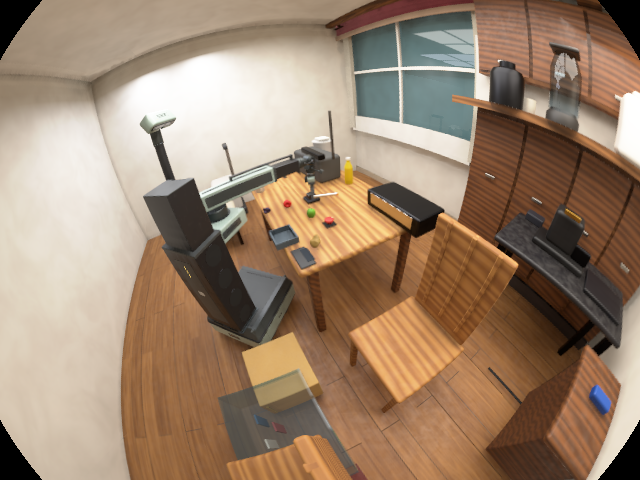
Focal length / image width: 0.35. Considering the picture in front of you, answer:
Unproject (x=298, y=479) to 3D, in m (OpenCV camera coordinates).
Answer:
(-0.081, 0.905, 0.478)

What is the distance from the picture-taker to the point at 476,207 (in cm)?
167.2

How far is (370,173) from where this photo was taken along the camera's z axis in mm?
3581

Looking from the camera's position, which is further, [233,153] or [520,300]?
[233,153]

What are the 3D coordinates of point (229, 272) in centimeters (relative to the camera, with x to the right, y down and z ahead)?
(-48.1, 17.3, 110.2)

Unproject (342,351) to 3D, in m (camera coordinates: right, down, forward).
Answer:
(0.153, 0.758, 1.369)

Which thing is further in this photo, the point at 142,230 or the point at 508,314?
the point at 142,230

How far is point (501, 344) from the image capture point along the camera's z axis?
1139mm

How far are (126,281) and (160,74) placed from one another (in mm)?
2619

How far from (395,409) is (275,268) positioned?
158.2 cm

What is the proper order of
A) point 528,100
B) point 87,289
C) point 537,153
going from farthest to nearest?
point 87,289, point 537,153, point 528,100

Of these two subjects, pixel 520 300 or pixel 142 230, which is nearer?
pixel 520 300

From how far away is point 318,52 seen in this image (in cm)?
247.3

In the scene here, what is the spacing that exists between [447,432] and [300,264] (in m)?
1.343

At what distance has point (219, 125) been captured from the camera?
8.293 ft

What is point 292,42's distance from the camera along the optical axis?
2245 millimetres

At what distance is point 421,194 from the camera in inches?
107.19

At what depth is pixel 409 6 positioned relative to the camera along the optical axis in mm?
1219

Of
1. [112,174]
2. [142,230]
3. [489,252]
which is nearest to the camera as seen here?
[489,252]

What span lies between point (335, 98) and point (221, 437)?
4.169 meters

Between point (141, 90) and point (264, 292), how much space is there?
2995 millimetres

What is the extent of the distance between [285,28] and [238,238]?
303.6 centimetres

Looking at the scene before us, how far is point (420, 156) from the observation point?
247.7cm
